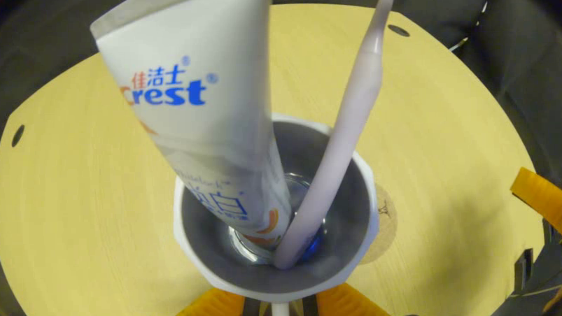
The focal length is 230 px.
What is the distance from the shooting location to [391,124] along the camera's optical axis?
260 mm

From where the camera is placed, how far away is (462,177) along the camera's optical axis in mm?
229

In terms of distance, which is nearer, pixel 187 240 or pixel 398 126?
pixel 187 240

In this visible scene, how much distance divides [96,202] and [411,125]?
1.379 ft

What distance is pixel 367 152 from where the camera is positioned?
0.241 m

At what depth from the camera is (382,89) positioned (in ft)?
0.945

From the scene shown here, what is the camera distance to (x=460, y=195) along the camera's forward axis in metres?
0.218

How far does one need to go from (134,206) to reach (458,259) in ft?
1.287

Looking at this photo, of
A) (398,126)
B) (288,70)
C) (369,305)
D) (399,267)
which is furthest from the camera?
(288,70)

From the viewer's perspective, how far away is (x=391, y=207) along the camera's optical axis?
0.211 metres

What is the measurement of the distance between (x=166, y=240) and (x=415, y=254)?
0.264 meters

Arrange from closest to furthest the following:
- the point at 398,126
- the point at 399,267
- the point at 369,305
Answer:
the point at 369,305 < the point at 399,267 < the point at 398,126

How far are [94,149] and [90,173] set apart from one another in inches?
1.58

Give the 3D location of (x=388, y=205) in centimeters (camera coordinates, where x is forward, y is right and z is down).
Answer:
(21.2, 11.4, 5.5)

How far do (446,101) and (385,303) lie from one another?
0.357 metres

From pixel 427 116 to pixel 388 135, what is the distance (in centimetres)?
9.3

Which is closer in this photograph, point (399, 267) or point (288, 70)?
point (399, 267)

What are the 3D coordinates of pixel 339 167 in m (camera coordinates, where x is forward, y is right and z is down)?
(0.086, 0.023, 0.004)

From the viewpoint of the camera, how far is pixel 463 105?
28.9 centimetres

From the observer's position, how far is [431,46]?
379 mm

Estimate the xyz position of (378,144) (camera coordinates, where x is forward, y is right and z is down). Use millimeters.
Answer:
(247, 117, -20)

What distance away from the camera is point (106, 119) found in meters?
0.248

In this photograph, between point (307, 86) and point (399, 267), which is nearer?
point (399, 267)
